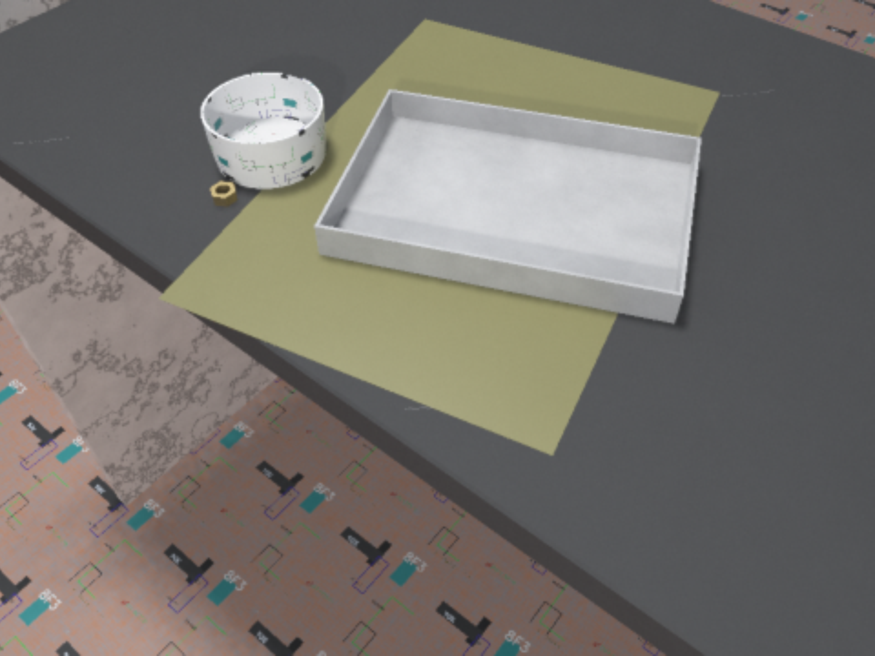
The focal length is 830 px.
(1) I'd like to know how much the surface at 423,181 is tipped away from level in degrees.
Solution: 0
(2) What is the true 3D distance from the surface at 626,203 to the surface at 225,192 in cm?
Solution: 28
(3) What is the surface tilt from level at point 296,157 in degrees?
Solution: 87
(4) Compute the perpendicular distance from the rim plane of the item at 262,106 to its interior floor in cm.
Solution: 4
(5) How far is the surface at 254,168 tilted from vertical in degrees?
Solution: 4
